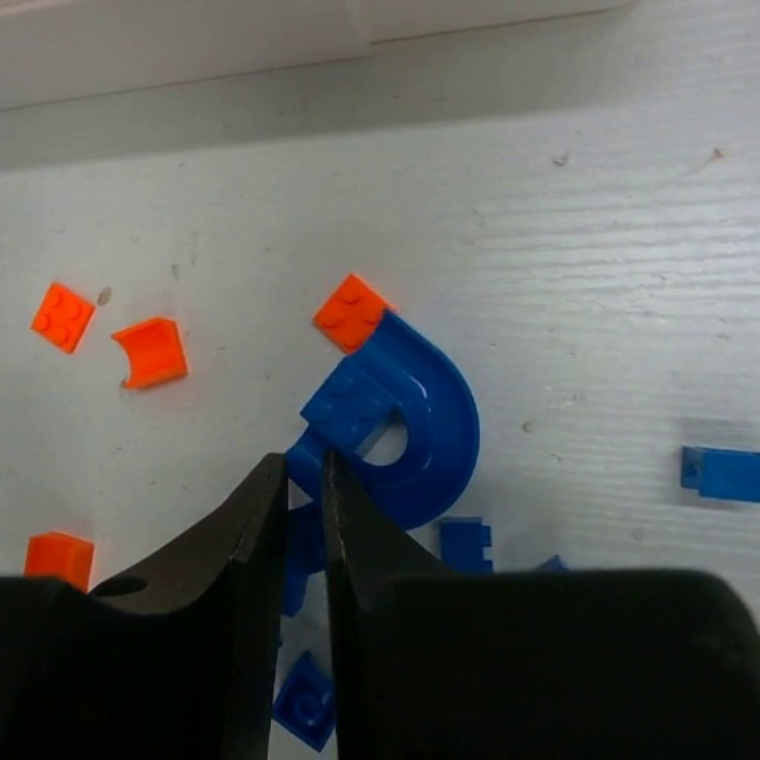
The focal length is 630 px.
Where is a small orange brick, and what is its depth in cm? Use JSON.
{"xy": [350, 315], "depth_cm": 15.9}
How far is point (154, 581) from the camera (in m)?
0.074
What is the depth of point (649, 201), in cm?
14.1
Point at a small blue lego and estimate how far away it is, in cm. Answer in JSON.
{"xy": [721, 474], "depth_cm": 12.2}
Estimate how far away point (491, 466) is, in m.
0.149
